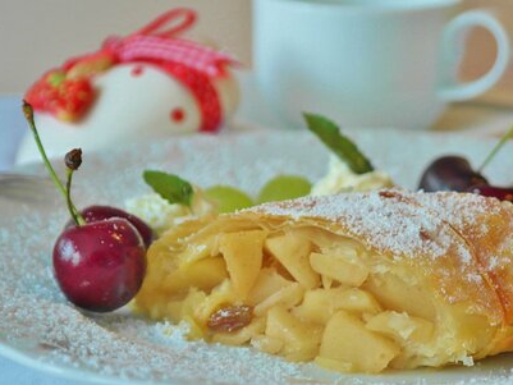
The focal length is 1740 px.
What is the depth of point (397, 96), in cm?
65.1
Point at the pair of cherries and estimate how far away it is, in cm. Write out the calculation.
Pixel: (96, 246)
Edges: (24, 102), (119, 307)
Size in the image = √((119 − 24)² + (307 − 102)²) = 226 px
Actual size ≈ 5.9 cm
Depth = focal length × actual size / size in the image = 1740 × 5.9 / 226 = 45.4 cm
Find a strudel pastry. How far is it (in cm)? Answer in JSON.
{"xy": [357, 279], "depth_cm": 44.6}
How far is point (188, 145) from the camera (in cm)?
58.7
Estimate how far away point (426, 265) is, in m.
0.44
